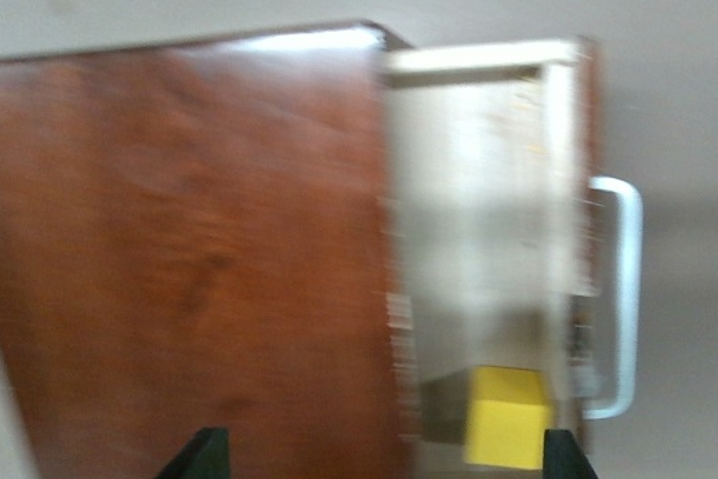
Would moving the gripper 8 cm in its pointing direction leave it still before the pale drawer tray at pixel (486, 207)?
Yep
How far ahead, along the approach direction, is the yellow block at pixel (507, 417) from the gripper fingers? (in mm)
167 mm
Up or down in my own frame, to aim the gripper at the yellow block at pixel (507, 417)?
Down
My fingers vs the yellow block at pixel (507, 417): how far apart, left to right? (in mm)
64 mm to the right
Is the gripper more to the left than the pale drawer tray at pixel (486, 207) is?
Yep
